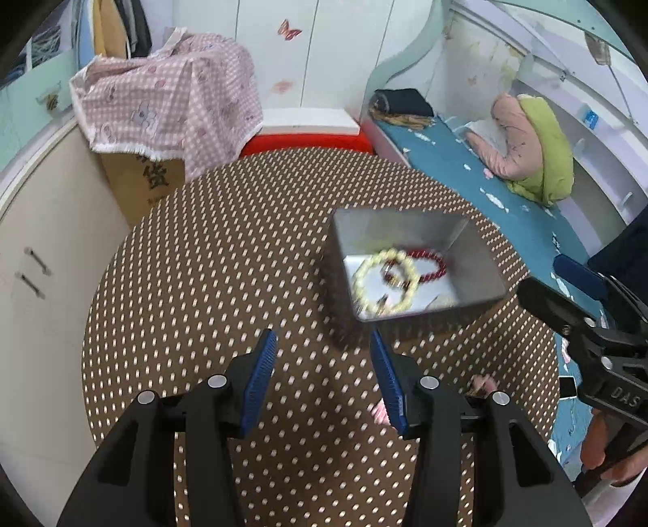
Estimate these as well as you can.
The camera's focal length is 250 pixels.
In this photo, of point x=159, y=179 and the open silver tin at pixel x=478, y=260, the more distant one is point x=159, y=179.
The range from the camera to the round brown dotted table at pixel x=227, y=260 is 23.3 centimeters.
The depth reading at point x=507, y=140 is 95.6 centimeters.
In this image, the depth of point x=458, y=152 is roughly 111.9 centimeters.
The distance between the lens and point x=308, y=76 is 109.3 centimeters.
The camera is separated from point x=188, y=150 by 58.1 centimeters.
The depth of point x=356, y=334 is 16.9 centimeters.
